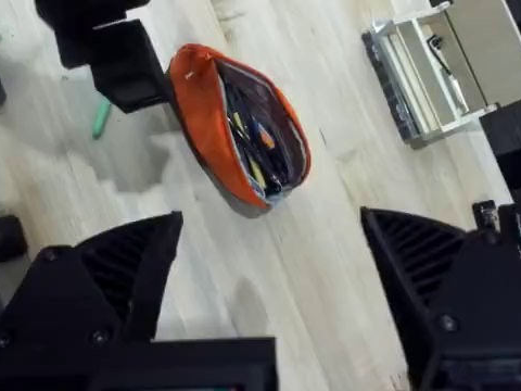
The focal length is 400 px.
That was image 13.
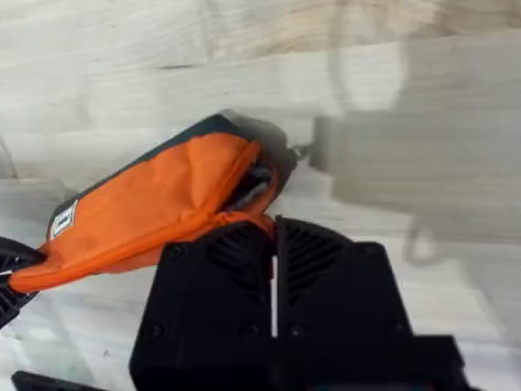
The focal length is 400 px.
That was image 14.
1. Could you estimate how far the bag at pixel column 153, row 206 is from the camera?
25.2 cm
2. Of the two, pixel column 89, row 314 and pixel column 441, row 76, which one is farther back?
pixel column 89, row 314
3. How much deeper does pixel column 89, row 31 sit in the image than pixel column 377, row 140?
4.4 cm
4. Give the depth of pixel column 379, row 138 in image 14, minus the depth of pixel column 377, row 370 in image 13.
-28.6 cm
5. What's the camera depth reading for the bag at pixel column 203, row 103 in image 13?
48.9 cm
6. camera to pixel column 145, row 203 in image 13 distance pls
50.0 cm
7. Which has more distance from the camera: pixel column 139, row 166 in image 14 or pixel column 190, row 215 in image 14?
pixel column 139, row 166 in image 14
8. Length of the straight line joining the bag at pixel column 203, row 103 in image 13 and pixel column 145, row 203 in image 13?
14.4 cm
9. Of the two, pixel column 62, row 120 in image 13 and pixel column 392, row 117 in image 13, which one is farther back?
pixel column 392, row 117 in image 13
